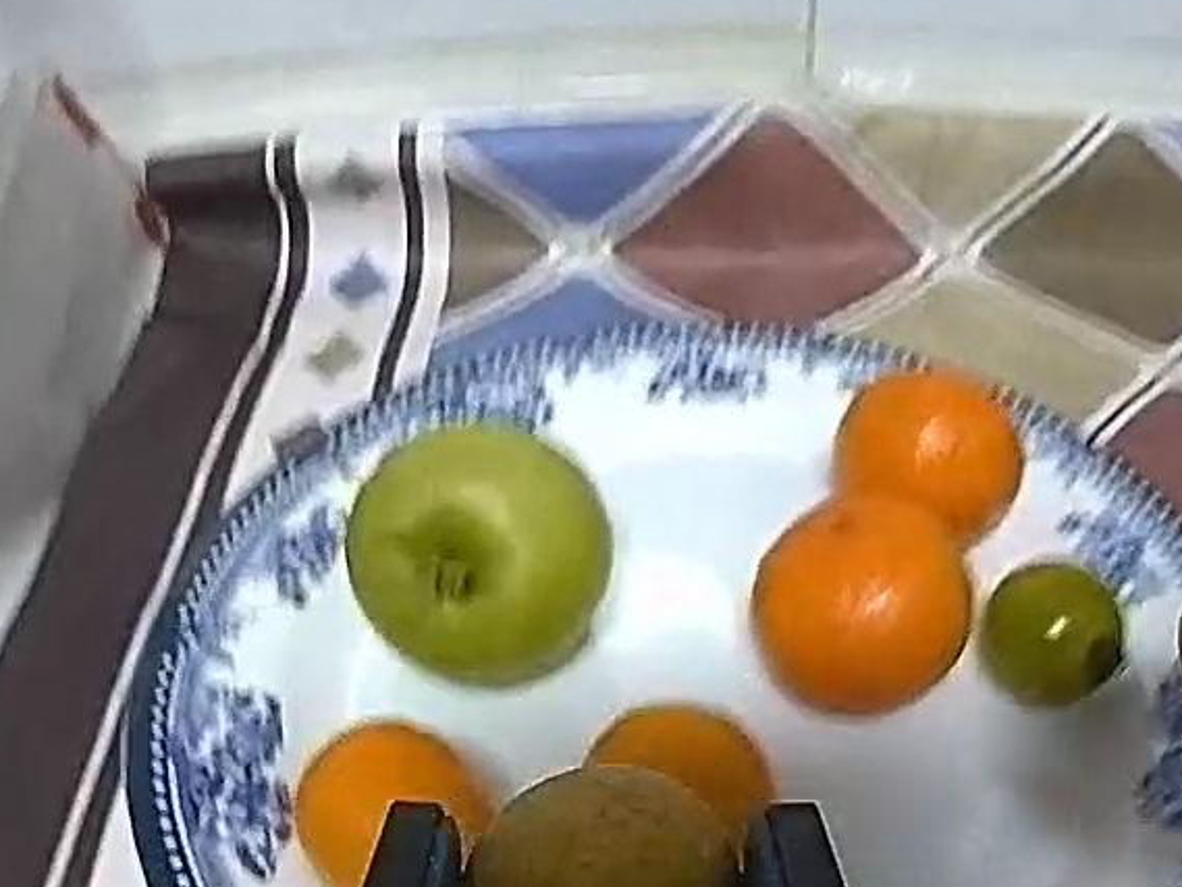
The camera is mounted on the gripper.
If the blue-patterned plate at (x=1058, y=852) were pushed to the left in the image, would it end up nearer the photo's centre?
yes
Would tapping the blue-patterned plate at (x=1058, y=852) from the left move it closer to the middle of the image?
no
